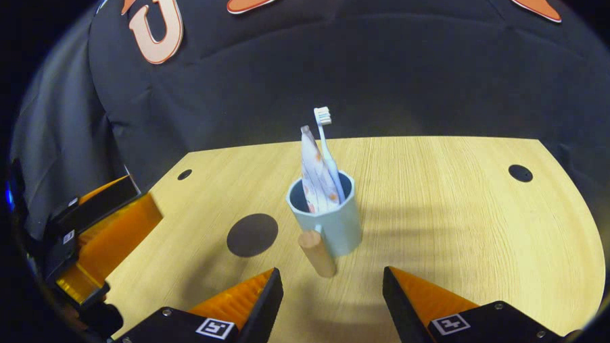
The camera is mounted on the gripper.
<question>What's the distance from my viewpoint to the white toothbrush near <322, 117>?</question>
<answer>22.6 centimetres.</answer>
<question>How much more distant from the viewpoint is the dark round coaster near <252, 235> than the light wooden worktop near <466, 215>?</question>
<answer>9.4 centimetres.</answer>
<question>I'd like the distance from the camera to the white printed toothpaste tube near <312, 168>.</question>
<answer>22.5 centimetres.</answer>
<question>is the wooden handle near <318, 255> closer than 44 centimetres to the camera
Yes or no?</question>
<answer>Yes.</answer>
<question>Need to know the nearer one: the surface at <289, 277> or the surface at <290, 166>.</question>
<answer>The surface at <289, 277>.</answer>
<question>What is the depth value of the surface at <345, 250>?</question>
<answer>25.1 centimetres.</answer>
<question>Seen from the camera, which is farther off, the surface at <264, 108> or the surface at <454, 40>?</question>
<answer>The surface at <264, 108>.</answer>
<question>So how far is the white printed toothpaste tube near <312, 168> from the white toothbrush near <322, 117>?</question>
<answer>6.4 centimetres.</answer>
